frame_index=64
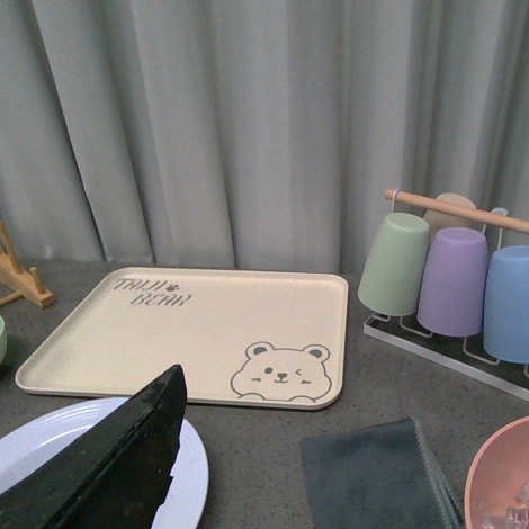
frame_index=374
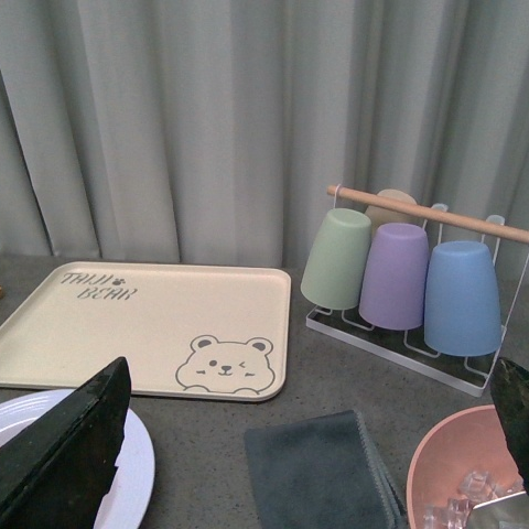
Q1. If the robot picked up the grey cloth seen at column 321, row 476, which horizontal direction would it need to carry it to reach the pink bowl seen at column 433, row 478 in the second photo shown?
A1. Right

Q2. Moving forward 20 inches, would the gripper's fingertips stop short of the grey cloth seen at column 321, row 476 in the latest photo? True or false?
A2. False

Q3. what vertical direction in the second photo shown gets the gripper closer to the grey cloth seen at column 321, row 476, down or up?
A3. Down

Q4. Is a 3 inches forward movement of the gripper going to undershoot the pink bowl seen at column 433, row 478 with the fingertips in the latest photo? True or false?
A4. True

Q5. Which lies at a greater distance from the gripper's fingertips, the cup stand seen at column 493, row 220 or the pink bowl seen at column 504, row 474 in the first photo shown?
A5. The cup stand

